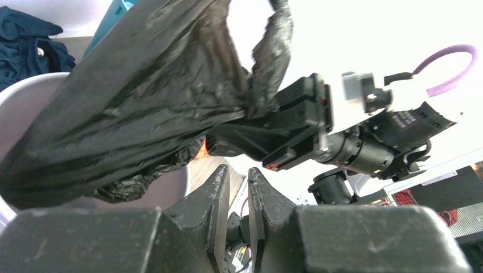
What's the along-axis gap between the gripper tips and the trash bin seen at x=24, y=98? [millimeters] 132 mm
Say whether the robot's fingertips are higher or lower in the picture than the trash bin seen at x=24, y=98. lower
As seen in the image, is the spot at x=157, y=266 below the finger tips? yes
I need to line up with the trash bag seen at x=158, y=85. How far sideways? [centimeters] 7.3 cm to the left
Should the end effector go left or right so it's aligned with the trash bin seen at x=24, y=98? left
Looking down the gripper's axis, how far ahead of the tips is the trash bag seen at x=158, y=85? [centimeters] 9.7 cm
